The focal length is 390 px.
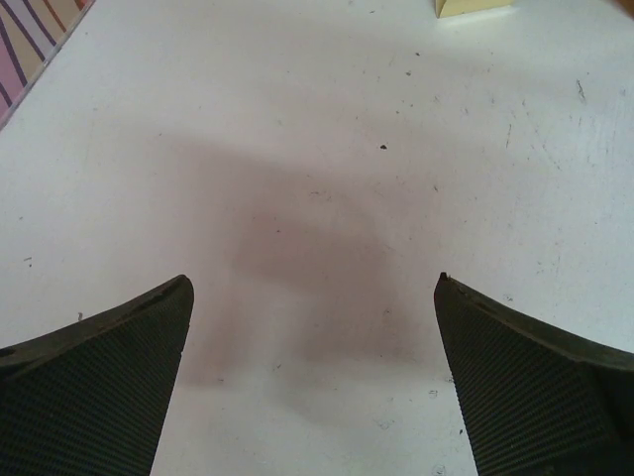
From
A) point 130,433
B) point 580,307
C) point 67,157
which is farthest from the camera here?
point 67,157

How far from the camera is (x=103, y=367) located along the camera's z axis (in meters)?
0.086

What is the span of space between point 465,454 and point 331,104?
187 mm

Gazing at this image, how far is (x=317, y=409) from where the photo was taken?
17.1 cm

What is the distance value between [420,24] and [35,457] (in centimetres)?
27.1

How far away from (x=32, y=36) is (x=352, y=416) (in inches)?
13.22

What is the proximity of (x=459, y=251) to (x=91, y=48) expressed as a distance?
0.814 feet

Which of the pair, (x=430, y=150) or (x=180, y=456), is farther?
(x=430, y=150)

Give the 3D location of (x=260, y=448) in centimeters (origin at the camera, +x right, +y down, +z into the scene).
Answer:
(-2.5, 9.0, 16.6)

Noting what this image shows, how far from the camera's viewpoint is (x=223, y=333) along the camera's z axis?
18.2cm

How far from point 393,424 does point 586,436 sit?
4.40 inches

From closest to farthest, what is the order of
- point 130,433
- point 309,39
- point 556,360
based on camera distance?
point 556,360
point 130,433
point 309,39

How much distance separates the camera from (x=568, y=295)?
0.187 m

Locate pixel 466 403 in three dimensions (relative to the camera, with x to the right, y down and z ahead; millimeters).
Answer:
(46, 51, 119)

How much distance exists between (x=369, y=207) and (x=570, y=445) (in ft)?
0.466

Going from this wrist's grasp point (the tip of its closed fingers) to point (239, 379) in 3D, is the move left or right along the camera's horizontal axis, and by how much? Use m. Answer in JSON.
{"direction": "left", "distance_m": 0.033}

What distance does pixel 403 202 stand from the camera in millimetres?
203

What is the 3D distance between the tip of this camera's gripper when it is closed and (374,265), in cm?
5.3

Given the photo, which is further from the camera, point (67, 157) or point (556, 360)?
point (67, 157)

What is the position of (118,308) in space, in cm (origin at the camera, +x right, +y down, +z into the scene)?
(-5.6, 2.0, 10.9)

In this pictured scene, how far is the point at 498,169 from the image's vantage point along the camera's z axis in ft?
0.688

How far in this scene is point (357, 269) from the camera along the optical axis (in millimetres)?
192

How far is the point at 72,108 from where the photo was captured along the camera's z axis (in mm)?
223

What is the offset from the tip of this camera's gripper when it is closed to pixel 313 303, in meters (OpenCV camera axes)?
(0.000, 0.014, 0.037)

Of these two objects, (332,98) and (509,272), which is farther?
(332,98)

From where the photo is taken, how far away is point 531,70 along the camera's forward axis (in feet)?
0.759

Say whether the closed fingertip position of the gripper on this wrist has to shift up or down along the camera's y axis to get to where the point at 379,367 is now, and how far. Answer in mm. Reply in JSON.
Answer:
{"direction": "down", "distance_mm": 41}
